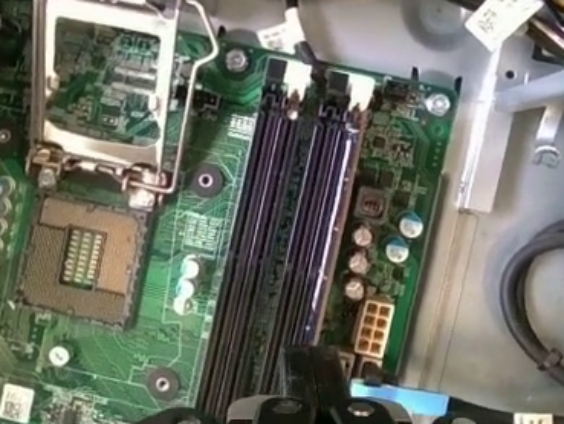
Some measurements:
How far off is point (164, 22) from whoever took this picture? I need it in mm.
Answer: The camera is 184 mm from point (164, 22).
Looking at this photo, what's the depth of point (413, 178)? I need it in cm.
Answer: It's roughly 21.3 cm from the lens.
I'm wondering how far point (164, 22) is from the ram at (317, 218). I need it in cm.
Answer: 8.2 cm
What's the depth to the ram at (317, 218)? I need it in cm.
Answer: 20.9 cm.
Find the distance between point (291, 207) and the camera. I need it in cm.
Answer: 21.3 cm from the camera.
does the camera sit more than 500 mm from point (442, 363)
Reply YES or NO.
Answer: NO
